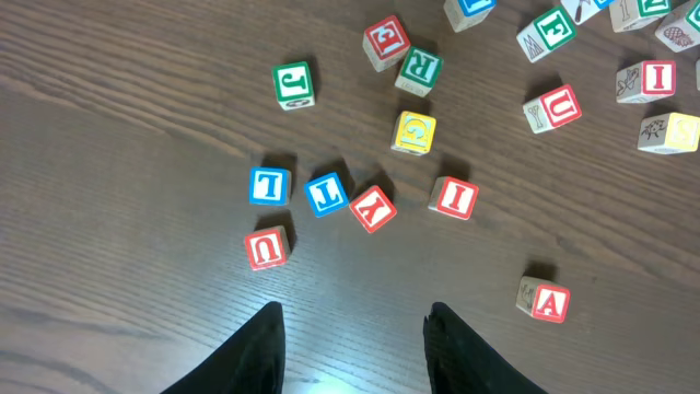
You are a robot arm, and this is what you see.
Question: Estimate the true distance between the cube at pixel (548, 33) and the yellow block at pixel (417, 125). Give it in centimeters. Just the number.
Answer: 14.0

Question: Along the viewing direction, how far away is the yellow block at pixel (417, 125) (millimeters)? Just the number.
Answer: 300

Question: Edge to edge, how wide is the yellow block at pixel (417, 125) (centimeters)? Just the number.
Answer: 3.1

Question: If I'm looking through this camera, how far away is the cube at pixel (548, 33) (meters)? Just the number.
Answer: 0.303

